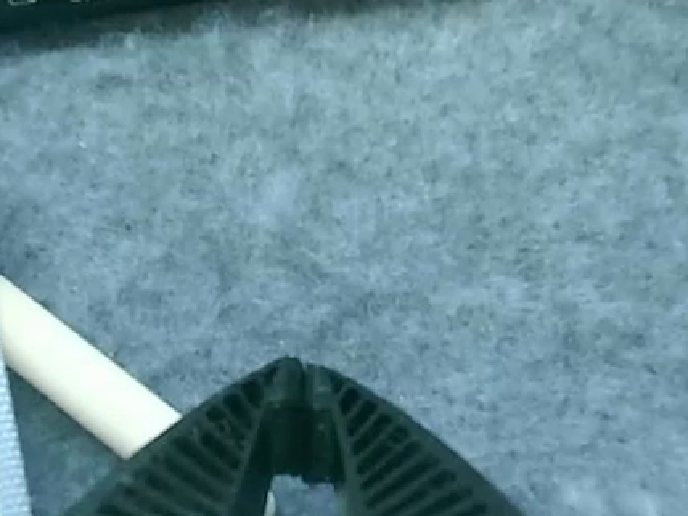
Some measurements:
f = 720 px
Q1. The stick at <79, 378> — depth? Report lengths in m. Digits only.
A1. 0.133

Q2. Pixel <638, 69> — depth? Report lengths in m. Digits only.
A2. 0.140

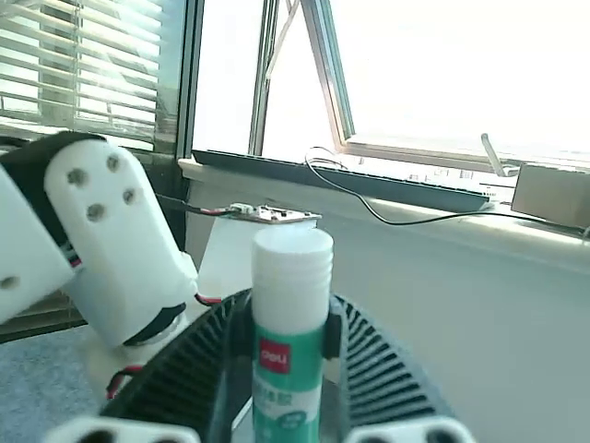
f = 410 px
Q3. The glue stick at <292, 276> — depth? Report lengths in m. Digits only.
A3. 0.106

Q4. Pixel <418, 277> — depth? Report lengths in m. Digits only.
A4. 0.487

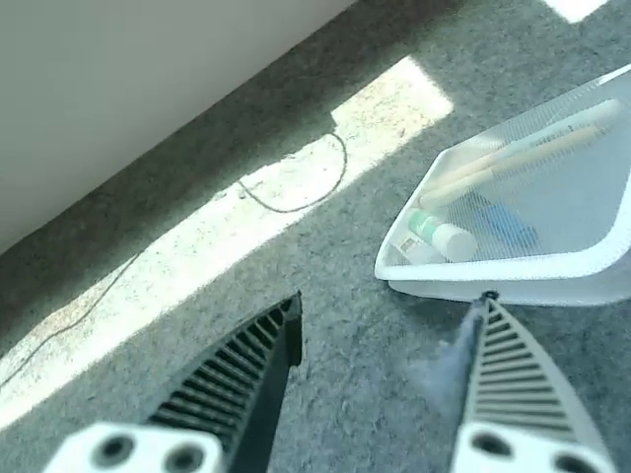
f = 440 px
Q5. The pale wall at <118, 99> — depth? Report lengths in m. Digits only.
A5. 0.422

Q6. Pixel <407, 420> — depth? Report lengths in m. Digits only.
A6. 0.290

